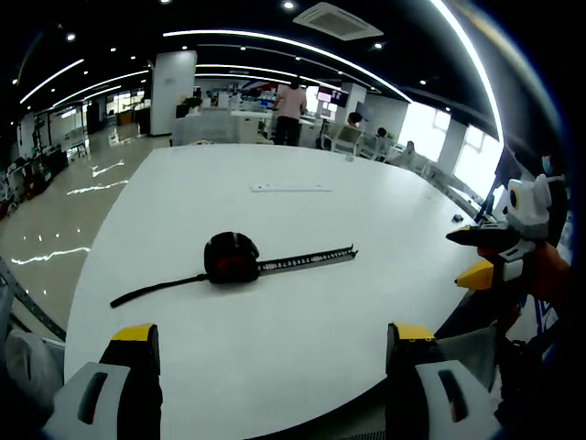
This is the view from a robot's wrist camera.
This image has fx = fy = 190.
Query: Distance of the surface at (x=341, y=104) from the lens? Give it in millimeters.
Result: Somewhere near 3382 millimeters.
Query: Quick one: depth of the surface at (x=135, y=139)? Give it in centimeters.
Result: Somewhere near 371.5 centimeters.
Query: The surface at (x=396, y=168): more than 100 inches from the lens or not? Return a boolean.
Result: false
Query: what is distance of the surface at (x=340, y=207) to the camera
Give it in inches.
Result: Estimated at 24.1 inches.
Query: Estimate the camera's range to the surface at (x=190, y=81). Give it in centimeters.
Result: I'd say 375.9 centimeters.
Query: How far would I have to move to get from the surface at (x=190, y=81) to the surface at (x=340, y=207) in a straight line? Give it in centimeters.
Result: approx 590.9 centimeters
